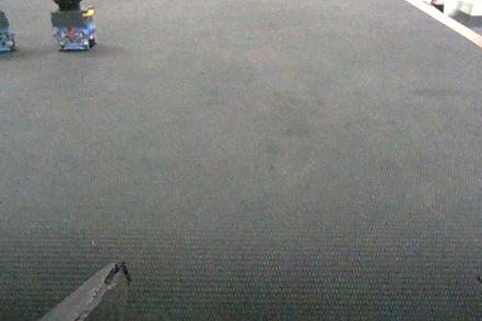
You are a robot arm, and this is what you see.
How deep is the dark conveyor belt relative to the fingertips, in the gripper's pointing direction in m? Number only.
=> 0.156
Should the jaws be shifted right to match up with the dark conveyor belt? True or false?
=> True.
